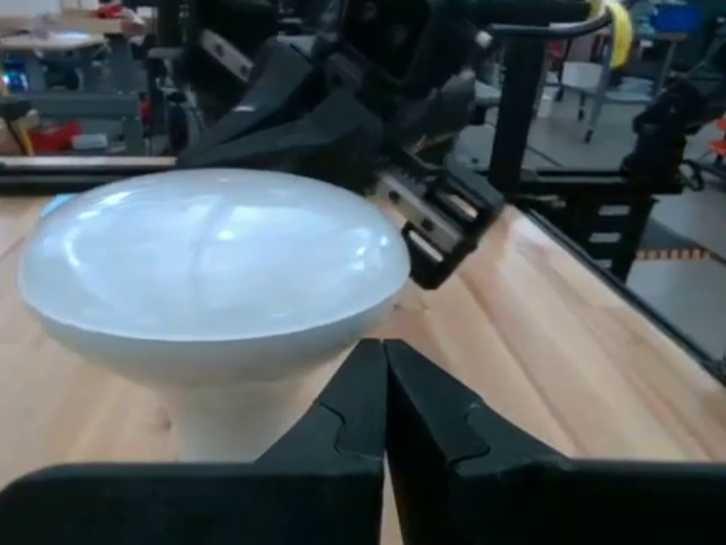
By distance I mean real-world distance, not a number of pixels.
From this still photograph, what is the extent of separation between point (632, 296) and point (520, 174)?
0.24m

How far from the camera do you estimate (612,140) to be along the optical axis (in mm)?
2803

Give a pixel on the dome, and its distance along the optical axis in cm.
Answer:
(208, 263), 12.1 cm

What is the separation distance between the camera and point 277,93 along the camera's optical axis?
222mm

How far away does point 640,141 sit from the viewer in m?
0.70

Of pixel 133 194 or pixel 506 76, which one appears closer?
pixel 133 194

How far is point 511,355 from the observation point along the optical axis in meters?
0.36

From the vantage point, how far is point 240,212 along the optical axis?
0.14 metres

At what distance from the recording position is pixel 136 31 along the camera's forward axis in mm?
1589

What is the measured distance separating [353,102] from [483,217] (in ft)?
0.24

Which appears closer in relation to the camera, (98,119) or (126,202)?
(126,202)

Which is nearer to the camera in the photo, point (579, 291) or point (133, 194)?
point (133, 194)

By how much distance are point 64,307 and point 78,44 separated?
189.5cm

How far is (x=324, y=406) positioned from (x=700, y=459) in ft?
0.98

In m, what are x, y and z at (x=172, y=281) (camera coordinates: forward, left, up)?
(0.115, 0.044, -0.002)

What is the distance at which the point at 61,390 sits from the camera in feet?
0.96

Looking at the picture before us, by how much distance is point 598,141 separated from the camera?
9.112 ft

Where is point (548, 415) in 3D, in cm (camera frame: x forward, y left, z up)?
(30.6, -11.2, -8.7)
